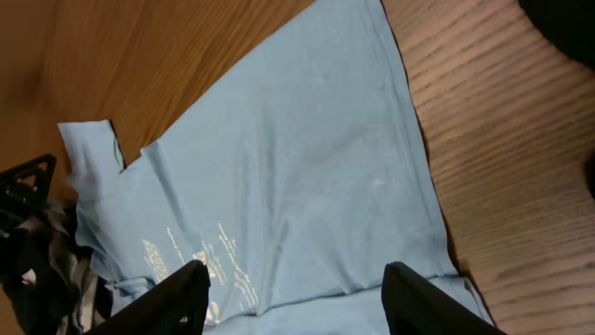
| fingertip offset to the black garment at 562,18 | 13 cm right, 8 cm up, 10 cm forward |
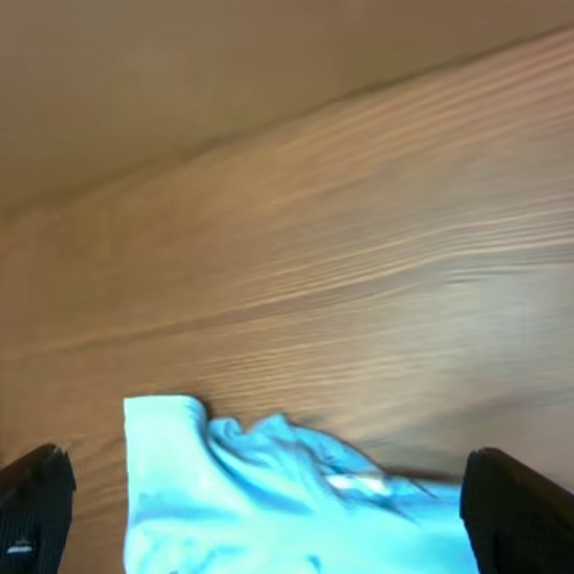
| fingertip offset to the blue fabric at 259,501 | 1 cm left, 23 cm down, 21 cm forward |
